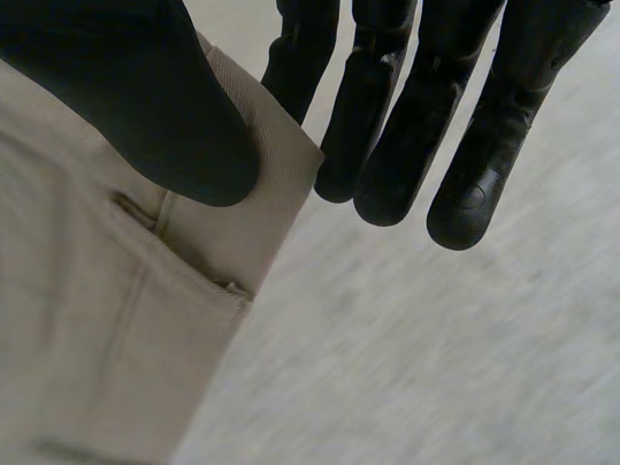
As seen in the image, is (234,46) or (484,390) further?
(234,46)

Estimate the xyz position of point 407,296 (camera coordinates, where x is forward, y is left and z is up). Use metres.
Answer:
(0.621, -0.134, -0.088)

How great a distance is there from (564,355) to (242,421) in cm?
43.8

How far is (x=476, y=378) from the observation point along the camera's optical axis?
1.945 ft

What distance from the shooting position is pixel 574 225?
24.13 inches

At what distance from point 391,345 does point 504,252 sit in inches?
7.91

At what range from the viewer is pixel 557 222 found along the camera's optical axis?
61.6 cm

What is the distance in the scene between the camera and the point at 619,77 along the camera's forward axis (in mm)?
640

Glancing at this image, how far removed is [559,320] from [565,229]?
124 mm

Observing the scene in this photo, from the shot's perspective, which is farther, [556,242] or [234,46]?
[234,46]

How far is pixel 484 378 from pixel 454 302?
10.5 cm

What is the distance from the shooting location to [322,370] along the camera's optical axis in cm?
61.6

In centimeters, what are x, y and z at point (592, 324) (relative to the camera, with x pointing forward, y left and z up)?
(58.8, -37.4, -12.1)

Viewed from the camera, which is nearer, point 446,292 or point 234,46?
point 446,292

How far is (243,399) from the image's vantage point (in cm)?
62.0

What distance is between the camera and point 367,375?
608mm

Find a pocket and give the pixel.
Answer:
(150, 263)

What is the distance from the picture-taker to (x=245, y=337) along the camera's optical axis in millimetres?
635
